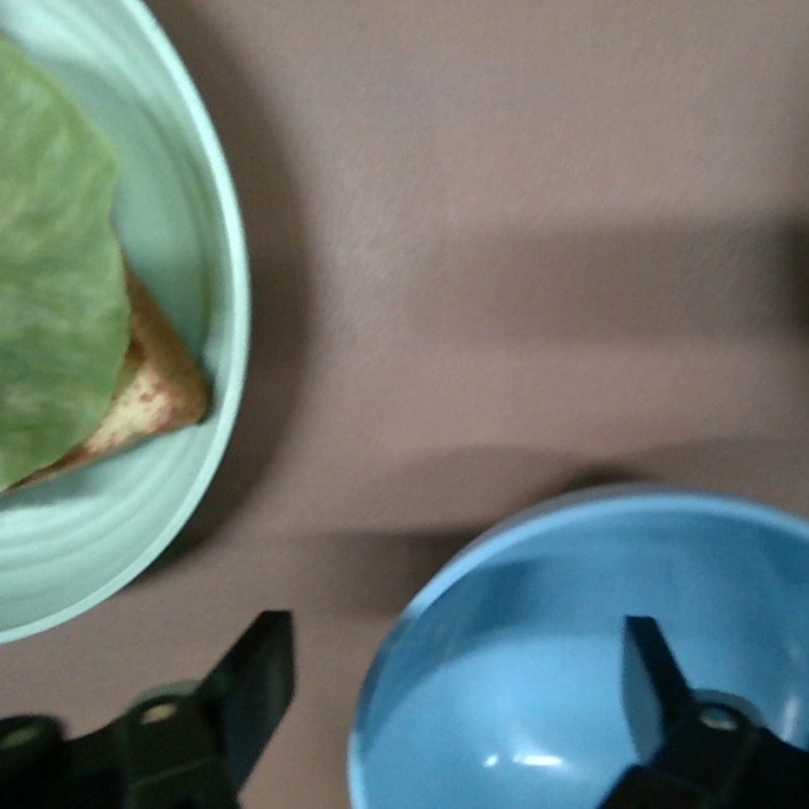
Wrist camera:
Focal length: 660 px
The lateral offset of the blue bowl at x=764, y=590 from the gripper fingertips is 83 mm right.
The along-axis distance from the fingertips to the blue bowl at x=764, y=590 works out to 15 mm.
